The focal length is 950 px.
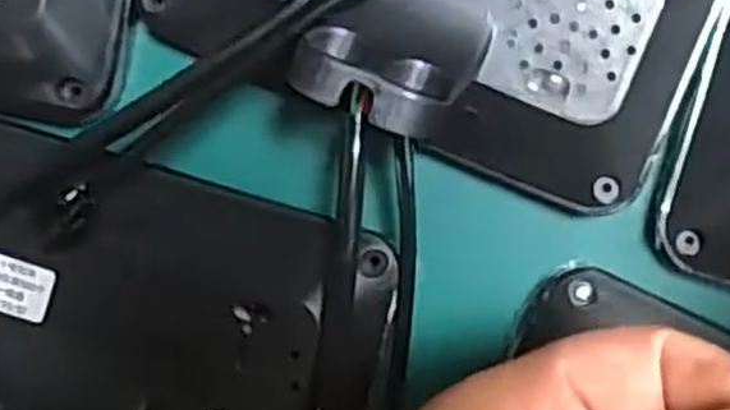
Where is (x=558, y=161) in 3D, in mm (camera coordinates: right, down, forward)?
(56, -13, 271)

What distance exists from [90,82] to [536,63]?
12.8 cm

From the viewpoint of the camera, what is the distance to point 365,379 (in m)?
0.276

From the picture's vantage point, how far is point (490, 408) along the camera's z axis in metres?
0.195

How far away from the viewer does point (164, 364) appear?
27.3 cm

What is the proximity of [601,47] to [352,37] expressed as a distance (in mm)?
68

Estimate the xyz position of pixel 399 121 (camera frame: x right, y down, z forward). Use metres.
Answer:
(0.009, -0.021, 0.238)

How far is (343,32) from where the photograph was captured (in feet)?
0.819

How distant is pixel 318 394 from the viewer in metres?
0.266

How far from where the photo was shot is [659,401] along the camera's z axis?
19.4 centimetres

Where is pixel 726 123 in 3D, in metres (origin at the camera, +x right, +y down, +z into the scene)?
(0.105, -0.024, 0.265)

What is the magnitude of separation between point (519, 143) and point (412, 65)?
0.044 m

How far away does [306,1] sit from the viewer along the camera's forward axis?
0.250m

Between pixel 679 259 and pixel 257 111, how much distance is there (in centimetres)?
13.4

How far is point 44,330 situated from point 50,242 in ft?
0.081

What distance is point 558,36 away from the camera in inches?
10.05

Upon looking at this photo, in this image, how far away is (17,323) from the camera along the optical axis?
0.911 ft

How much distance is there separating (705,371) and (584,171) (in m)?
0.090
